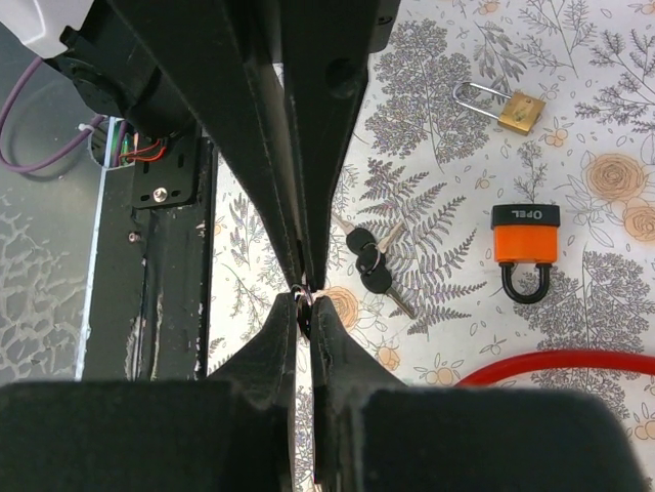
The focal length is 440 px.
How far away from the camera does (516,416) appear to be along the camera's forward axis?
33 millimetres

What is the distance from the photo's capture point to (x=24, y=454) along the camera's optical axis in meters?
0.030

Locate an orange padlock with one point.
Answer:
(526, 229)

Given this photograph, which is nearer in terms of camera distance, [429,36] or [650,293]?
[650,293]

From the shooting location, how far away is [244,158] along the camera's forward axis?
0.112 meters

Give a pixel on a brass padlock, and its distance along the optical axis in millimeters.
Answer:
[521, 112], 362 millimeters

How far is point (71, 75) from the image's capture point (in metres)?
0.338

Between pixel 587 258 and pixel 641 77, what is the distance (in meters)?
0.157

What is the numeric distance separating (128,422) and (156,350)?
1.303 ft

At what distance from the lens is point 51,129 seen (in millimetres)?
502

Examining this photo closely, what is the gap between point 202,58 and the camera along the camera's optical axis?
8.9 centimetres

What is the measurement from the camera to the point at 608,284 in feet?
1.060

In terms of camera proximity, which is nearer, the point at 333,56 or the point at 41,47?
the point at 333,56

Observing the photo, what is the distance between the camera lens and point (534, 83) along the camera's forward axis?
380mm

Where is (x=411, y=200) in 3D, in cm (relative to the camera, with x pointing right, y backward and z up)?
(7.0, -37.6, 3.8)

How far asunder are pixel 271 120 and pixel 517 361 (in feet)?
0.899

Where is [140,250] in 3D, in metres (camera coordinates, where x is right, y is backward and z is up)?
(-0.182, -0.422, -0.004)

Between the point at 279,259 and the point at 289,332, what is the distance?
0.118 ft

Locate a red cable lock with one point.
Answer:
[587,361]

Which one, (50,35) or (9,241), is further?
(9,241)
